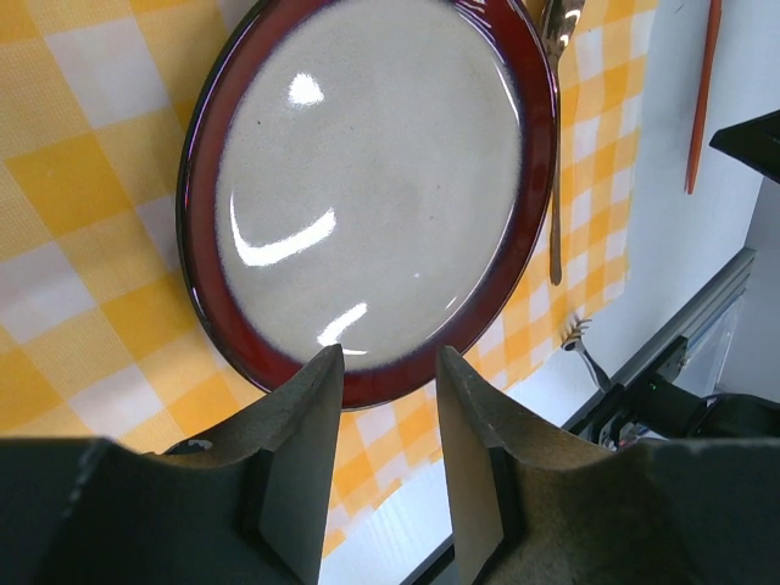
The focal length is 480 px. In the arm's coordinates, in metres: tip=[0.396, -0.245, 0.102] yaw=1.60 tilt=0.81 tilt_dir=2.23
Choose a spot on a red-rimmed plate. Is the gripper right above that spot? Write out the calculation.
Red-rimmed plate: at (369, 155)
Going straight down, the gripper lands at: (280, 285)
Offset right in the picture ≈ 0.044 m
Offset up in the picture ≈ 0.048 m
Picture right, in the arm's axes = (cos(yaw), sin(yaw)) = (cos(1.60), sin(1.60)) = (-0.029, 1.000)
Picture up, in the arm's axes = (-sin(yaw), cos(yaw)) = (-1.000, -0.029)
Move = offset right * picture right + offset up * picture up = 0.044 * (-0.029, 1.000) + 0.048 * (-1.000, -0.029) = (-0.049, 0.043) m
Goal = tip + move = (0.396, -0.245) + (-0.049, 0.043) = (0.347, -0.202) m
Length of the move = sqrt((-0.049)^2 + 0.043^2) = 0.065 m
Lined up (within 0.02 m)? 0.065 >= 0.02, so no
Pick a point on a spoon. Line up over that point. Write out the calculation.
Spoon: at (562, 23)
Going straight down, the gripper lands at: (280, 285)
Offset right in the picture ≈ 0.169 m
Offset up in the picture ≈ 0.103 m
Picture right, in the arm's axes = (cos(yaw), sin(yaw)) = (cos(1.60), sin(1.60)) = (-0.029, 1.000)
Picture up, in the arm's axes = (-sin(yaw), cos(yaw)) = (-1.000, -0.029)
Move = offset right * picture right + offset up * picture up = 0.169 * (-0.029, 1.000) + 0.103 * (-1.000, -0.029) = (-0.108, 0.166) m
Goal = tip + move = (0.396, -0.245) + (-0.108, 0.166) = (0.288, -0.079) m
Length of the move = sqrt((-0.108)^2 + 0.166^2) = 0.198 m
Lined up before moving (within 0.02 m)? 0.198 >= 0.02, so no
